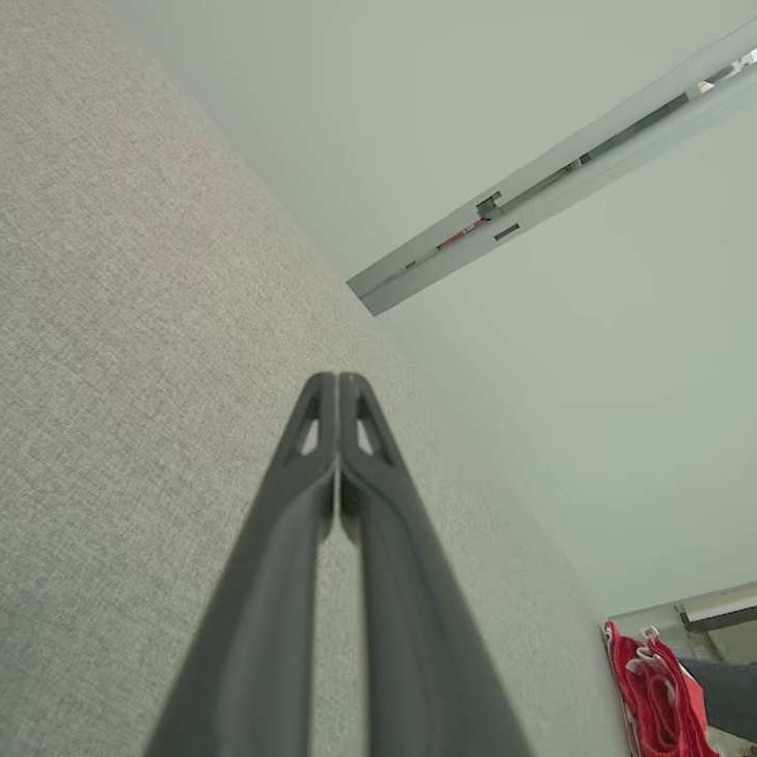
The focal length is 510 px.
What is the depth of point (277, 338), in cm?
30.9
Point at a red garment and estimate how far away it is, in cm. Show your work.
Location: (658, 690)
Opposite edges: (622, 700), (694, 681)
Apparent size = √((694 − 622)² + (700 − 681)²) = 74 px
Real size ≈ 7.3 cm
Depth = focal length × real size / apparent size = 510 × 7.3 / 74 = 50.3 cm
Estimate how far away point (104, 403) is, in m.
0.197
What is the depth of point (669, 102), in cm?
59.3
